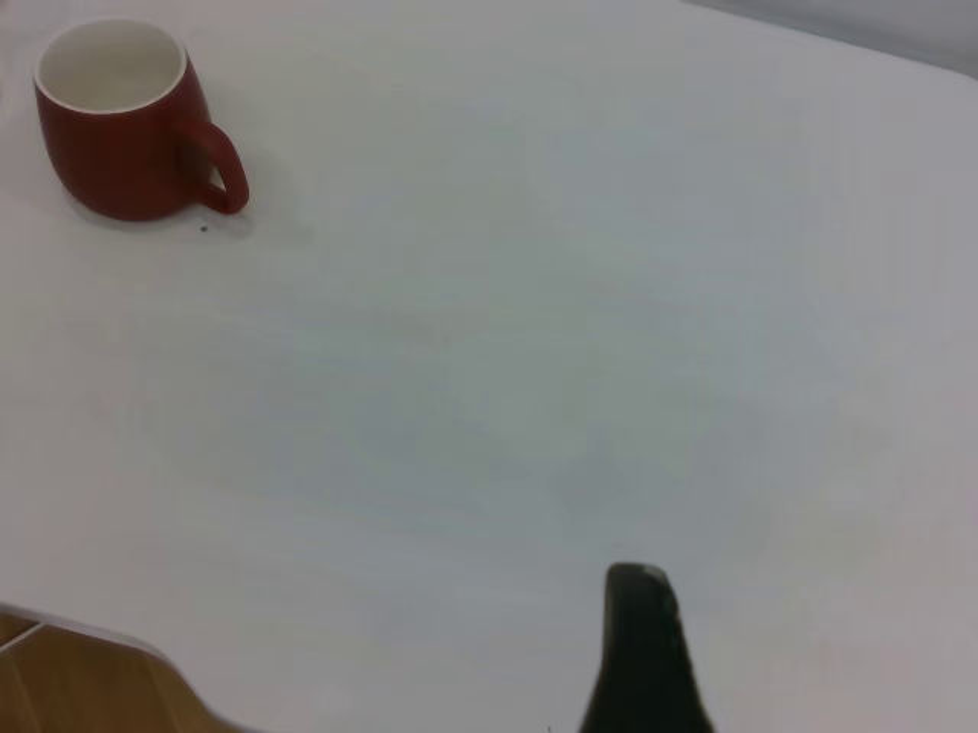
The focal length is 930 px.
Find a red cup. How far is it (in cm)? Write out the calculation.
Position in the image: (124, 124)
Endpoints: (54, 169), (203, 95)
Size in the image = √((203 − 54)² + (169 − 95)²) = 166 px
Actual size ≈ 9.5 cm
Distance from the camera = focal length × actual size / size in the image = 930 × 9.5 / 166 = 53.2 cm
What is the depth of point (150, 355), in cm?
52.3
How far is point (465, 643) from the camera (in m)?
0.457
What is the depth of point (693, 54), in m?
0.692
